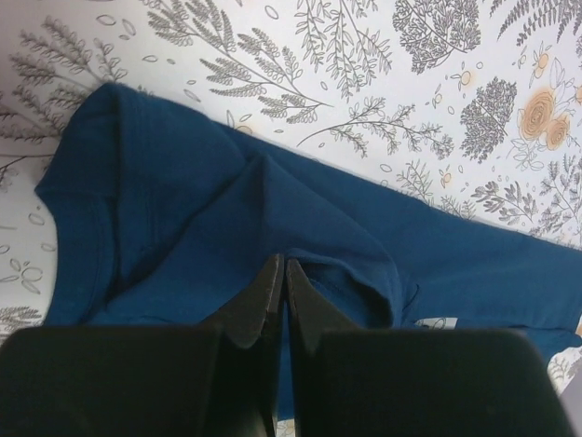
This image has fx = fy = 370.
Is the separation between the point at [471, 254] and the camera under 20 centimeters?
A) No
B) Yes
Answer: A
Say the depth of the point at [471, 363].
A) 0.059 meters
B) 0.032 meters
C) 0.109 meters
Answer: B
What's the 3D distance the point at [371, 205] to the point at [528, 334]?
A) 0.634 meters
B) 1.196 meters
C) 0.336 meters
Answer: C
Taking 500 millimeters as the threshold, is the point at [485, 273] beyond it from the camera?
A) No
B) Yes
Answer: A
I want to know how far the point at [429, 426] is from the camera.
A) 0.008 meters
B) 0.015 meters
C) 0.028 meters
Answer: C
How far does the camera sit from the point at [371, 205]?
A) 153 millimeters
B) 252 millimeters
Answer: B
